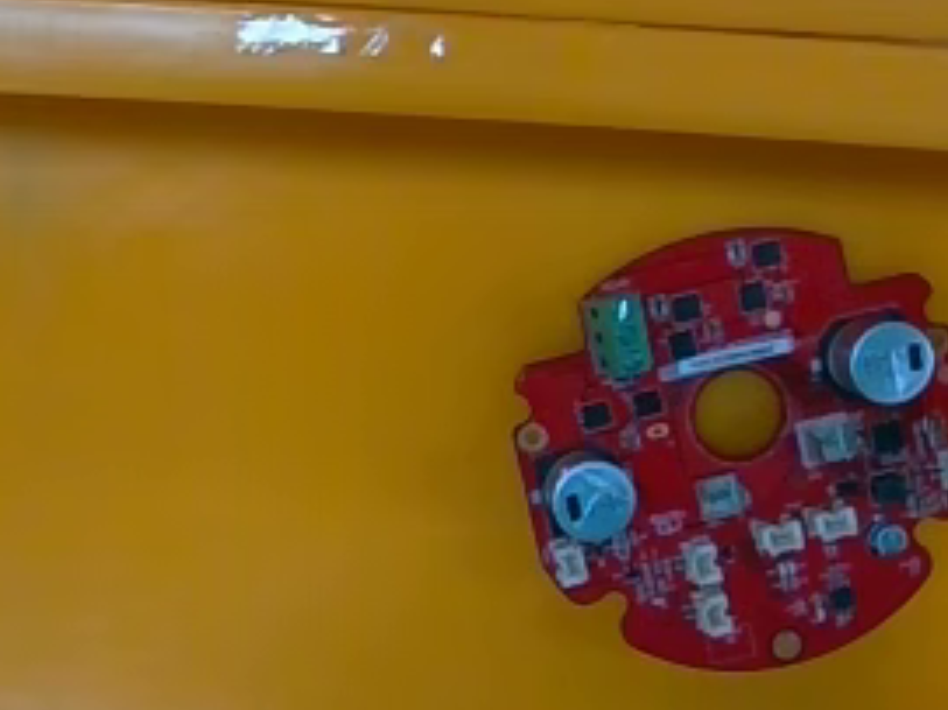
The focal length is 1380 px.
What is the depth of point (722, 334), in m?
0.28
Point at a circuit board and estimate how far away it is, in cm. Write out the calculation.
Pixel: (746, 445)
Edge pixels: (693, 238), (798, 658)
Size in the image = sqrt((798 - 693)**2 + (658 - 238)**2) = 433 px
Real size ~ 9.1 cm
Distance = focal length * real size / size in the image = 1380 * 9.1 / 433 = 29.0 cm
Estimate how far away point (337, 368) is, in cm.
28.6
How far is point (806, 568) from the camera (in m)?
0.28
